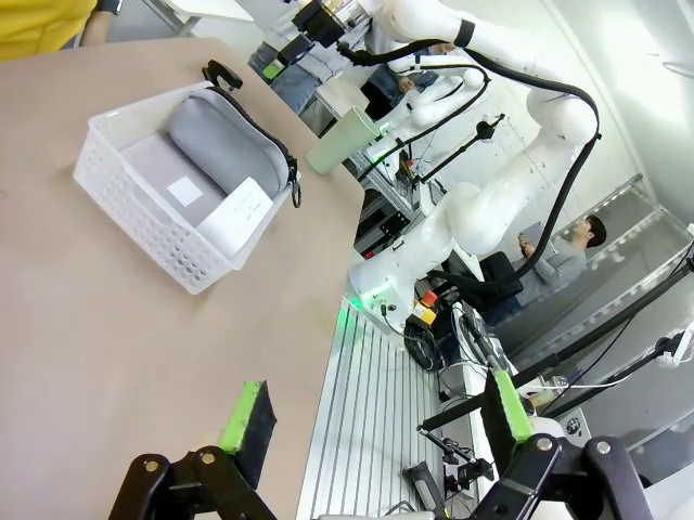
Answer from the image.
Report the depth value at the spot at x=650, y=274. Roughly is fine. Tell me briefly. From the viewpoint of this photo, the spot at x=650, y=274 is 87 in away.
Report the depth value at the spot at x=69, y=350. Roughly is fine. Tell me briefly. From the viewpoint of this photo, the spot at x=69, y=350 is 10 in away.
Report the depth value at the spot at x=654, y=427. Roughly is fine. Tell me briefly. From the viewpoint of this photo, the spot at x=654, y=427 is 72 in away.
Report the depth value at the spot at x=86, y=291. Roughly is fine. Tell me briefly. From the viewpoint of this photo, the spot at x=86, y=291 is 12 in away.
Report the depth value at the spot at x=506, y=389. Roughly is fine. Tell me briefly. From the viewpoint of this photo, the spot at x=506, y=389 is 5 in away.
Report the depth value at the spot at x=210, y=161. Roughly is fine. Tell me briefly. From the viewpoint of this photo, the spot at x=210, y=161 is 20 in away.
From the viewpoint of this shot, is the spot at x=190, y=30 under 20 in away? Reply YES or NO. NO
